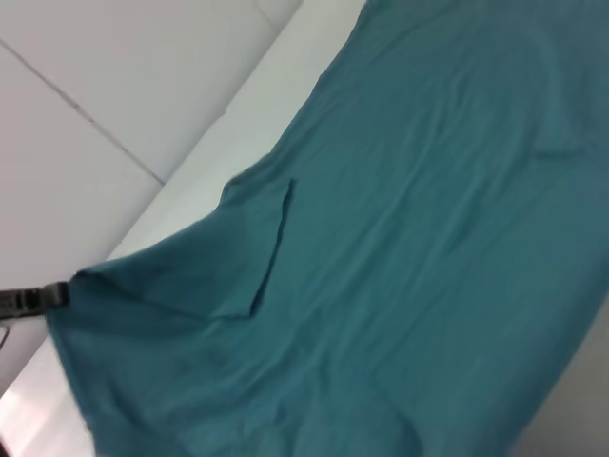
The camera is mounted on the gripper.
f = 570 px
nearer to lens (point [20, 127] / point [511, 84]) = Point [511, 84]
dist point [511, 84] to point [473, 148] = 61 millimetres
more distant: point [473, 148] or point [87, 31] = Point [87, 31]
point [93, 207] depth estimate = 975 millimetres
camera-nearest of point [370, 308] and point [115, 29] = Point [370, 308]
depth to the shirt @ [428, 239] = 410 millimetres
